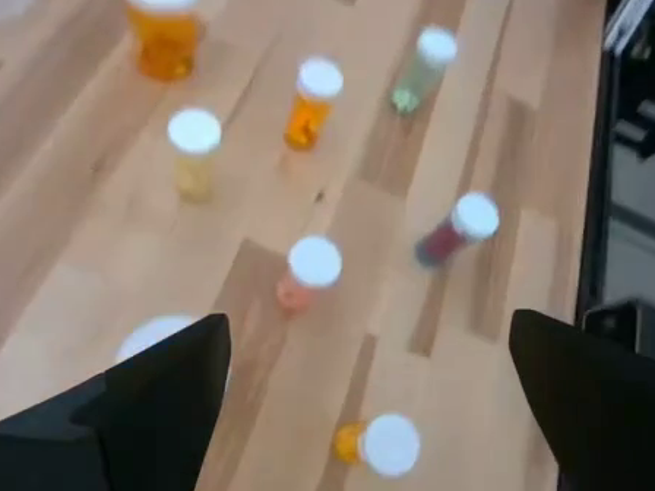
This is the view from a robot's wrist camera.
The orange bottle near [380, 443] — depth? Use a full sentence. The camera is separated from the orange bottle near [380, 443] by 21 cm.
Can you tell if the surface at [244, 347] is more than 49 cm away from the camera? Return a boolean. false
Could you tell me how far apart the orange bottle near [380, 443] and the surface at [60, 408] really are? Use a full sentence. The distance separating the orange bottle near [380, 443] and the surface at [60, 408] is roughly 17 cm.
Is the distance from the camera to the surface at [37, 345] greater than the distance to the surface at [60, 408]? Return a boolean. true
